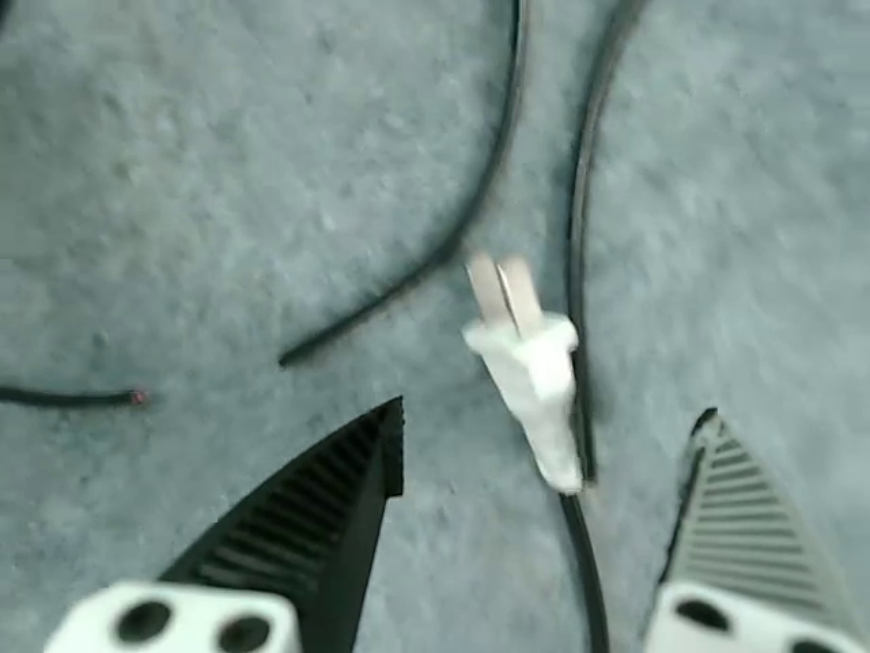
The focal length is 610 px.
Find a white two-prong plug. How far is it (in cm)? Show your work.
Pixel: (524, 343)
Edge pixels: (499, 389), (577, 345)
Size in the image = sqrt((577 - 499)^2 + (389 - 345)^2) = 90 px
Physical size ≈ 1.9 cm
Distance from the camera = focal length * physical size / size in the image = 610 * 1.9 / 90 = 12.9 cm
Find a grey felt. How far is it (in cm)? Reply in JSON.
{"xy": [224, 169], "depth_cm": 14.1}
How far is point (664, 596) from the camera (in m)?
0.074
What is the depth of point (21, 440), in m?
0.171
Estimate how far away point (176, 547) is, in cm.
17.1
